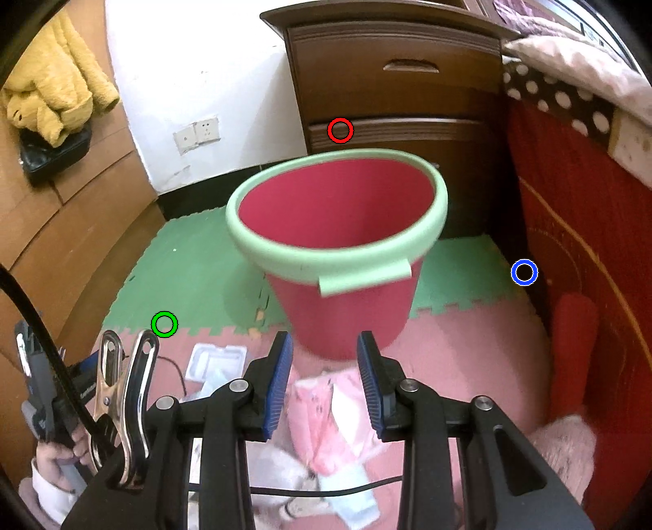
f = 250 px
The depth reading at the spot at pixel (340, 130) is 38cm.
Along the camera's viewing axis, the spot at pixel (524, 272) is 40cm out.
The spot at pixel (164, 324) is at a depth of 49cm.
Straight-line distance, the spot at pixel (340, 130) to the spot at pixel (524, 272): 46cm.
